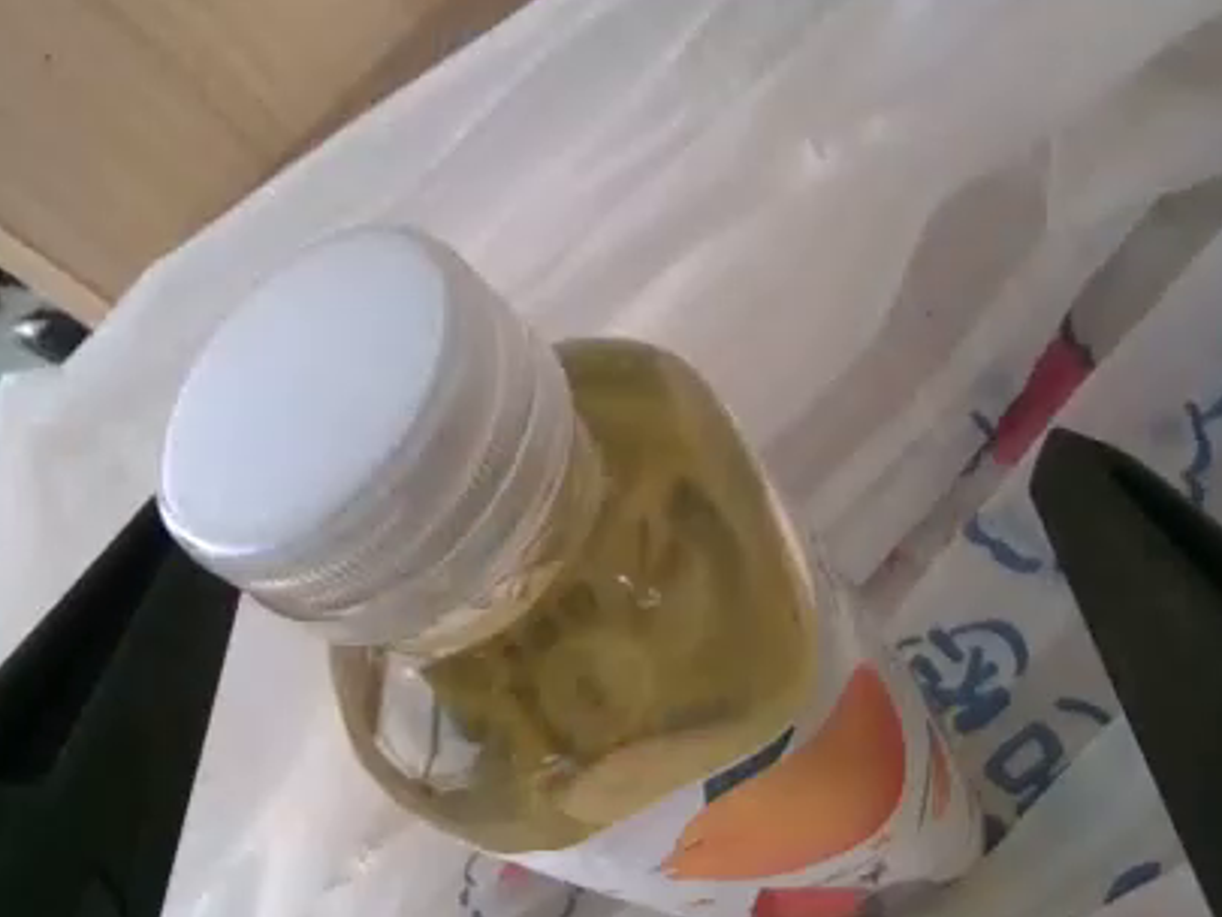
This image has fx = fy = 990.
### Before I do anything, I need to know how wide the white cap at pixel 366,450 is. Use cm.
I'd estimate 3.4 cm.

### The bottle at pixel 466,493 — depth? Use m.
The camera is 0.087 m from the bottle at pixel 466,493.

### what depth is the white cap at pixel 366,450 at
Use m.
Approximately 0.083 m.

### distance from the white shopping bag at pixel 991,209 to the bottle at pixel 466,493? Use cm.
They're about 22.3 cm apart.

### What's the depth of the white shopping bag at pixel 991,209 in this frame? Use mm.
258 mm or so.

